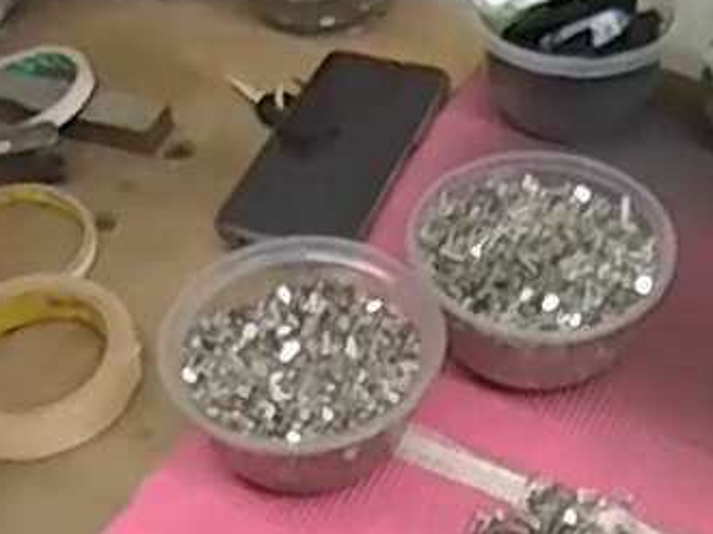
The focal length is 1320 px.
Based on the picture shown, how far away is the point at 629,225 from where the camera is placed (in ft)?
1.926

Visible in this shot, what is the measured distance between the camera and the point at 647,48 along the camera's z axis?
2.199ft

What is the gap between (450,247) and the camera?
22.78 inches

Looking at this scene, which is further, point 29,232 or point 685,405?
point 29,232

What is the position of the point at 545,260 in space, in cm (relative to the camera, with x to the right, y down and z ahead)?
(8.1, -0.3, 56.7)

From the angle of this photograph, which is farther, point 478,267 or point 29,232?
point 29,232

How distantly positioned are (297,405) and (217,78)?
11.49 inches

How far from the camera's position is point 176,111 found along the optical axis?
746 millimetres

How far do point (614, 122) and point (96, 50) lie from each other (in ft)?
1.002

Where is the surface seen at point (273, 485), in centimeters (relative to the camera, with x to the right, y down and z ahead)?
(-3.5, 9.1, 54.6)

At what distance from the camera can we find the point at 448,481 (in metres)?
0.553

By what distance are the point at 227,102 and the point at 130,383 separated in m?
0.215

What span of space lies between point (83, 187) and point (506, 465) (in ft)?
0.962

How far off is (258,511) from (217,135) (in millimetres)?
266

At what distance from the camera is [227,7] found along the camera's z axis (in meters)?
0.824

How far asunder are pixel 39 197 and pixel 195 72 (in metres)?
0.122

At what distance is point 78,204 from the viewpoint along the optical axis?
702mm

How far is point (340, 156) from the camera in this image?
85.4cm

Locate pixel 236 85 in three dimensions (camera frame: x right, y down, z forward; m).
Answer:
(-0.070, -0.105, 0.767)

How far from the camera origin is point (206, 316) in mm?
568
